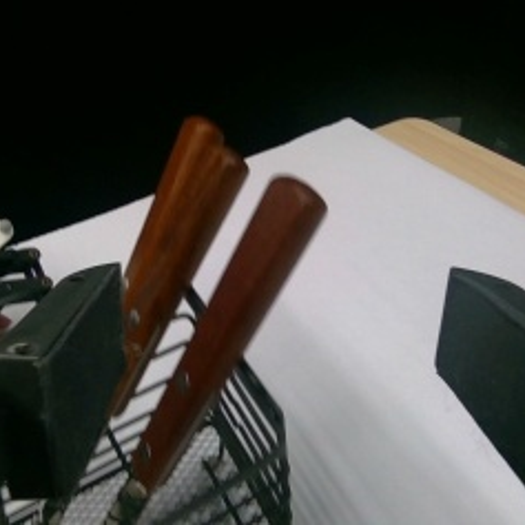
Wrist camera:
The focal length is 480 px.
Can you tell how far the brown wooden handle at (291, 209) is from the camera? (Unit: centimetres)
10.9 cm
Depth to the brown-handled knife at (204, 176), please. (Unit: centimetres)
13.9 cm
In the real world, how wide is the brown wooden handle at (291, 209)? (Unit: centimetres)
1.5 cm
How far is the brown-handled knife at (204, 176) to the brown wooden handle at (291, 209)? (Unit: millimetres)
39 mm
